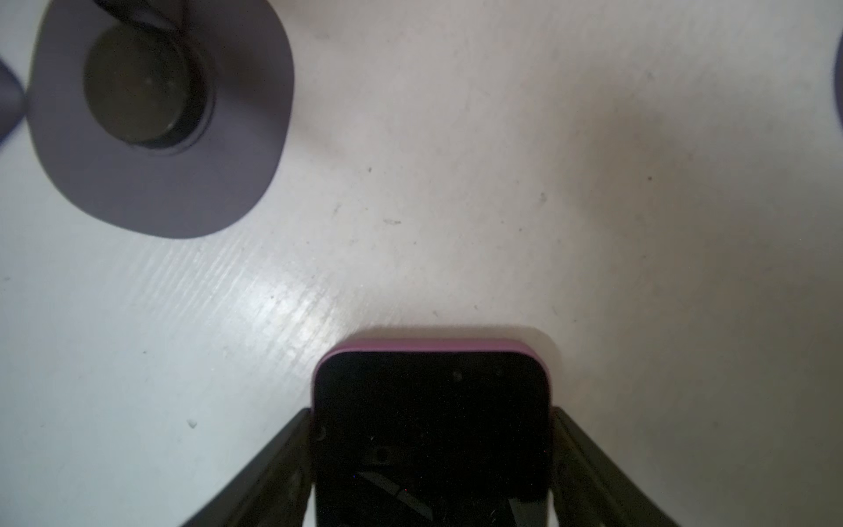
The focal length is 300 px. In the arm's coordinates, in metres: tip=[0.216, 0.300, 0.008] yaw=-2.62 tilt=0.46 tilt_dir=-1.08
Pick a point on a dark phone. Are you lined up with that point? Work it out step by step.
Dark phone: at (429, 365)
Spot straight below the gripper: (428, 427)
Gap right in the picture ≈ 0.000 m
Gap up in the picture ≈ 0.023 m
Picture right, in the arm's axes = (cos(yaw), sin(yaw)) = (cos(-2.62), sin(-2.62)) = (-0.867, -0.498)
Picture up, in the arm's axes = (-sin(yaw), cos(yaw)) = (0.498, -0.867)
Move = gap right × picture right + gap up × picture up = 0.000 × (-0.867, -0.498) + 0.023 × (0.498, -0.867) = (0.011, -0.020) m
Target = tip + move = (0.216, 0.300) + (0.011, -0.020) = (0.227, 0.280) m
Length of the move = √(0.011² + (-0.020)²) = 0.023 m
Lined up (within 0.02 m)? 0.023 ≥ 0.02, so no
